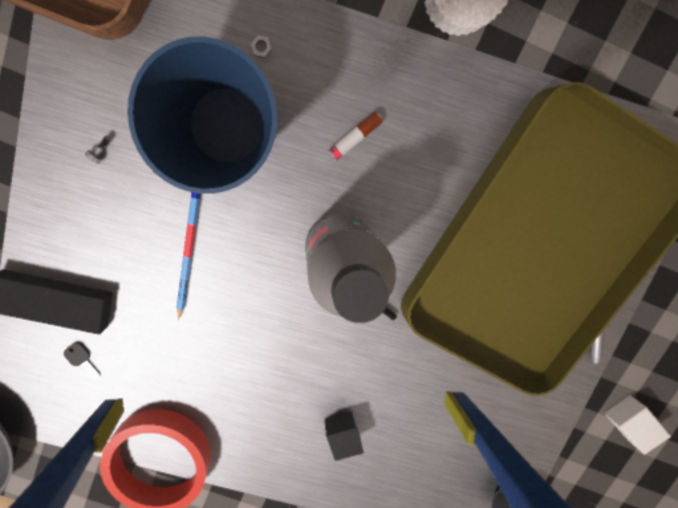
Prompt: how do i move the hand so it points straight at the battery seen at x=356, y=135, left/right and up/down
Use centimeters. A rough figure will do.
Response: Just 5 cm right and 8 cm up.

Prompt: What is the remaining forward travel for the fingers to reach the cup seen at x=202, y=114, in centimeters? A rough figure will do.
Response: About 22 cm.

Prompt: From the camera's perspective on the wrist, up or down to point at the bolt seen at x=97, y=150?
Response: The gripper should go up.

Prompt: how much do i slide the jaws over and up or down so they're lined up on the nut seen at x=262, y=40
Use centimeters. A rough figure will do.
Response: Move 1 cm left and 15 cm up to align with the nut seen at x=262, y=40.

